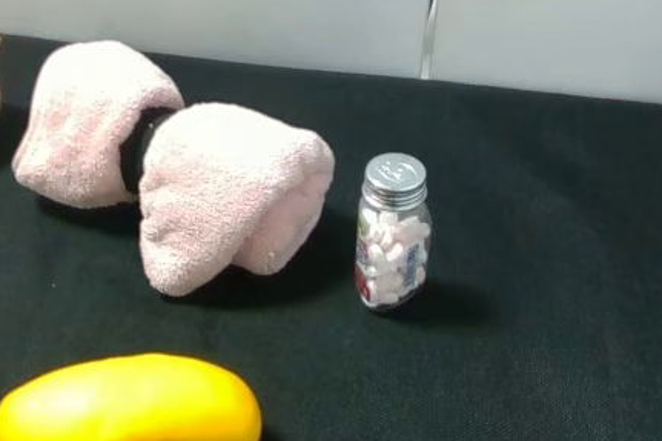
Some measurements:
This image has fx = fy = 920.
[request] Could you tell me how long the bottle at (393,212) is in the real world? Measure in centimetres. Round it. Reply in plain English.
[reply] In real life, the bottle at (393,212) is about 9 centimeters long.
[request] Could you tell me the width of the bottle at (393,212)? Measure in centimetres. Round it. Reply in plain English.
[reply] Measured across, the bottle at (393,212) comes to 4 centimeters.
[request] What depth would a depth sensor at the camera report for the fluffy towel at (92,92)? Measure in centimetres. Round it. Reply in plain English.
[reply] Measured from the camera, the fluffy towel at (92,92) is 53 centimeters away.
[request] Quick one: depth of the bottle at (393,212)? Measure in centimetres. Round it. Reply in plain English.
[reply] The bottle at (393,212) appears at a camera distance of 47 centimeters.
